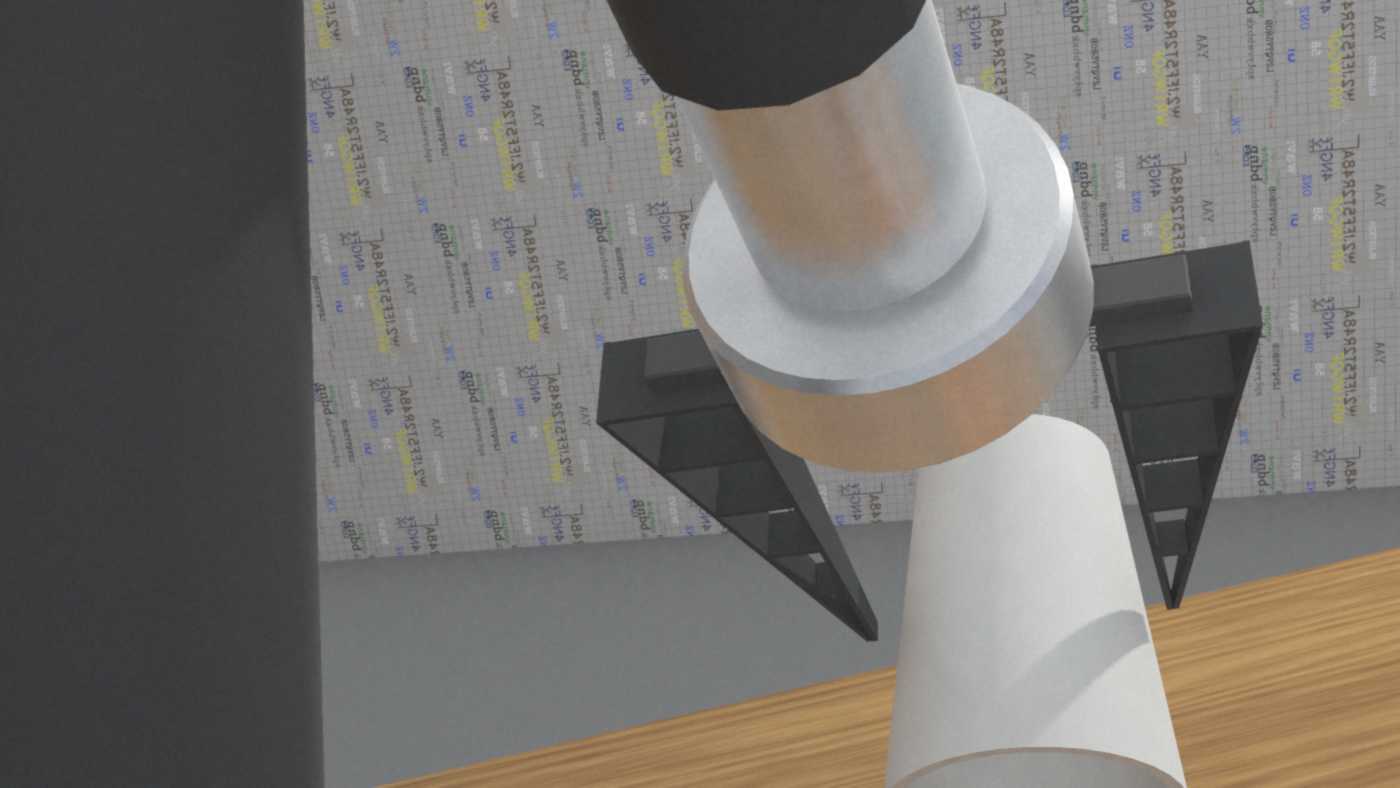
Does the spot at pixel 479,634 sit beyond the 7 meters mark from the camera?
no
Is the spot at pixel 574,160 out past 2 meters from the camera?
yes
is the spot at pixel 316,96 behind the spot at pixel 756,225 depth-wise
yes
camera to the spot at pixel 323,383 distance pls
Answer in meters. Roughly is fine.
3.2 meters from the camera.
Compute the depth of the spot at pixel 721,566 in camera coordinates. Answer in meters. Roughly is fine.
Looks like 3.1 meters.
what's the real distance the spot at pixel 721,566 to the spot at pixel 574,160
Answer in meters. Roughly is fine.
It's about 0.7 meters.
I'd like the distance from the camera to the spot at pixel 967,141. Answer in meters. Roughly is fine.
0.3 meters or so.
